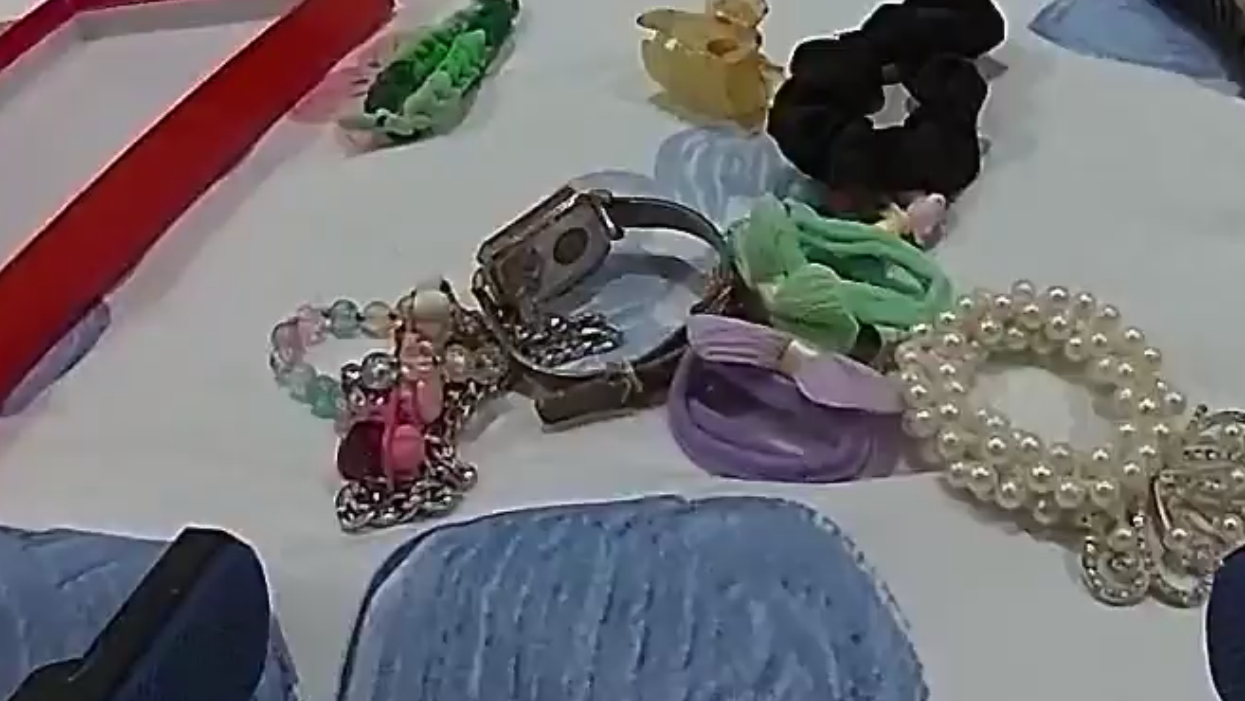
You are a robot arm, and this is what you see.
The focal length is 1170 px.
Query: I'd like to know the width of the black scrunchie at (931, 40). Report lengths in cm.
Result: approximately 5.6 centimetres
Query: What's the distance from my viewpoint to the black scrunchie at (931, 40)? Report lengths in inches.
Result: approximately 12.5 inches
